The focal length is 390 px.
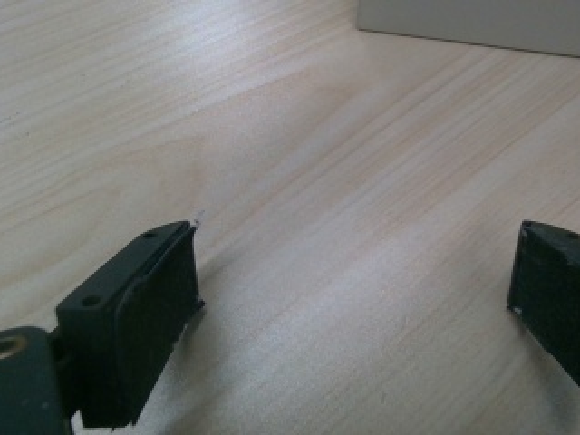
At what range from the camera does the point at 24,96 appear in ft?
0.486

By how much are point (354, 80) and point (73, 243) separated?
10.9 centimetres

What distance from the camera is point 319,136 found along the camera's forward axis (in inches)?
5.24

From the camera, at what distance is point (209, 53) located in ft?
0.507

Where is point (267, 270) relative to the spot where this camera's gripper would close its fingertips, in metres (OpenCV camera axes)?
(-0.023, 0.009, 0.000)

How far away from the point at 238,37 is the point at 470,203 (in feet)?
0.361

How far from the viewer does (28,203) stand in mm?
127

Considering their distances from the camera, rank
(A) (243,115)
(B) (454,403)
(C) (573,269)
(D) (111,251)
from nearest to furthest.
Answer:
(C) (573,269), (B) (454,403), (D) (111,251), (A) (243,115)

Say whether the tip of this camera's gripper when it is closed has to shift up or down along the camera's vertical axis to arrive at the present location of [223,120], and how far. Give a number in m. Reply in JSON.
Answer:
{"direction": "up", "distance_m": 0.040}

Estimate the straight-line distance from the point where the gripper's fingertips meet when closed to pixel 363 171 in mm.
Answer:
26

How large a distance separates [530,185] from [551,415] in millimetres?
66

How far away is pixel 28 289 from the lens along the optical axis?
0.372 feet

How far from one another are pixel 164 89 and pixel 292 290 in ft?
0.297

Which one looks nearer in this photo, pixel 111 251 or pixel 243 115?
pixel 111 251

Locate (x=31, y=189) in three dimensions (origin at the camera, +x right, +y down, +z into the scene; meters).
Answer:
(-0.082, -0.009, 0.129)

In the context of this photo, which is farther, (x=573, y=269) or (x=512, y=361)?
(x=512, y=361)

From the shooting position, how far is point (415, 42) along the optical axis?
0.497ft

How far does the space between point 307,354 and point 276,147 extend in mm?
67

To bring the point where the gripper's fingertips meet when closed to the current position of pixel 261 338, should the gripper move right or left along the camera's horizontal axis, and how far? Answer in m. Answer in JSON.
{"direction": "left", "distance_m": 0.024}

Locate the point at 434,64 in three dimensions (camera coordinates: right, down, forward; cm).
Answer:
(5.5, -5.8, 14.6)

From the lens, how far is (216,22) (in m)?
0.163

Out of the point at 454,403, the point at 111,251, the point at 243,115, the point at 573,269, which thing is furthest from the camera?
the point at 243,115

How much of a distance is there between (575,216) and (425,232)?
1.84 inches

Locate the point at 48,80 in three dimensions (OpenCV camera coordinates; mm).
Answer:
(-91, -51, 152)

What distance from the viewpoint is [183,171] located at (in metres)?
0.129

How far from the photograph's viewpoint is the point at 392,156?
0.128 metres

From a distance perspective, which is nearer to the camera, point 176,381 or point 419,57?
point 176,381
